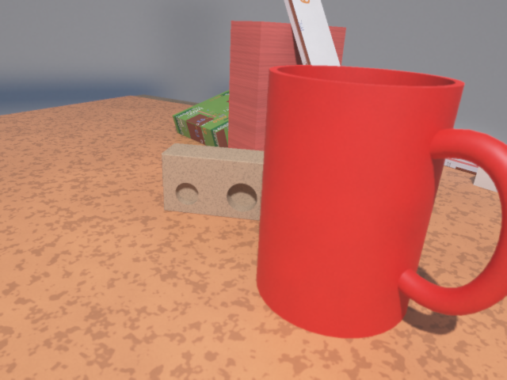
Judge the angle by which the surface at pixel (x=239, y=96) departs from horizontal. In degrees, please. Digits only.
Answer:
90
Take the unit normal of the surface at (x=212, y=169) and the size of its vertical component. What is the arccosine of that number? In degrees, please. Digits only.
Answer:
90
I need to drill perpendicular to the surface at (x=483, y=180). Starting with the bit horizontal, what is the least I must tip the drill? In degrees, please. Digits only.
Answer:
0
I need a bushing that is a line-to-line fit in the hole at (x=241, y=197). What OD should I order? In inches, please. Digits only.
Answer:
0.8
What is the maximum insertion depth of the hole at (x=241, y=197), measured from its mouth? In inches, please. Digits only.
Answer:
0.4
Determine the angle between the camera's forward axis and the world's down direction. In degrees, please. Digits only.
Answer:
67
